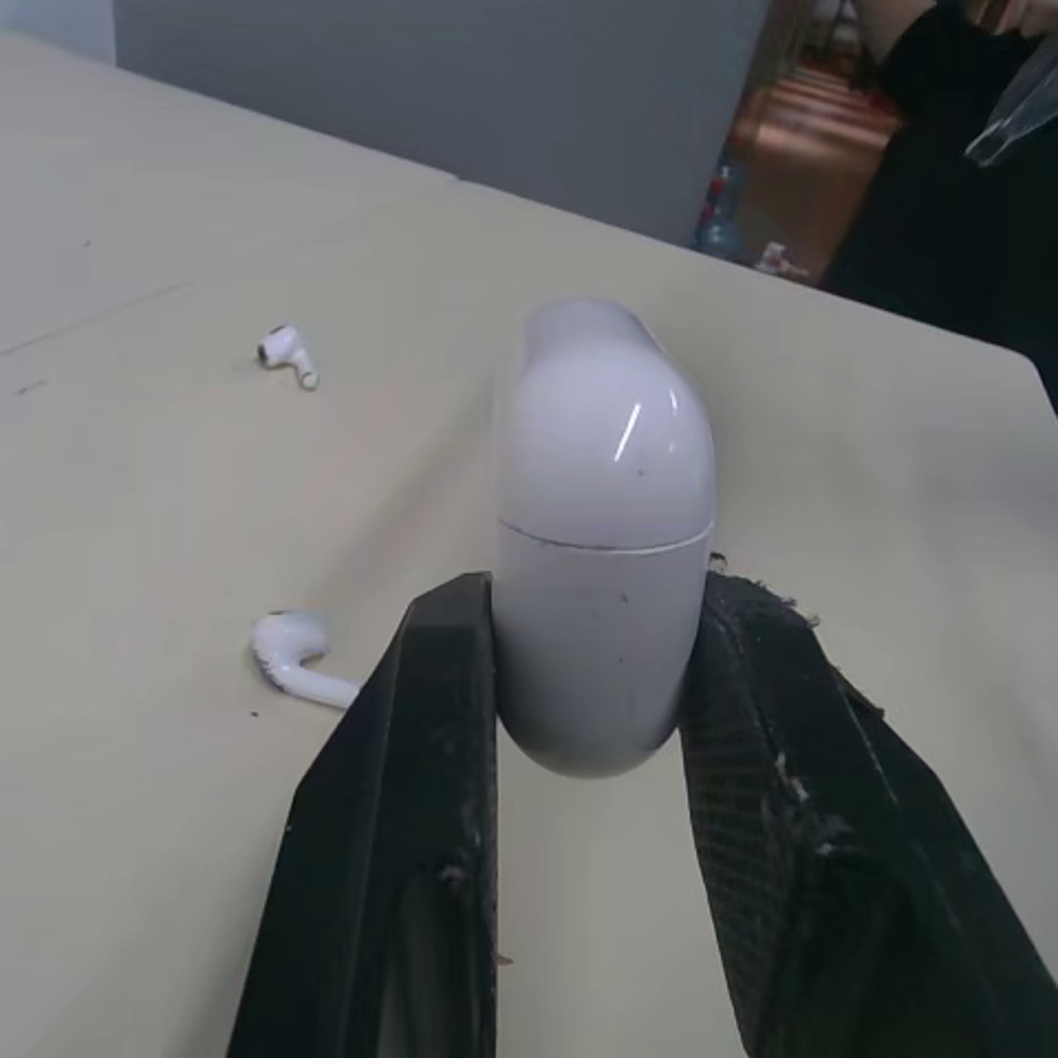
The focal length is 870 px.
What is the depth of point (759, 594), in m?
0.082
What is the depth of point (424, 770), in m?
0.064
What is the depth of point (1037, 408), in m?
0.449
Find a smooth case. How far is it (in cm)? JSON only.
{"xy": [607, 552], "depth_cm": 7.1}
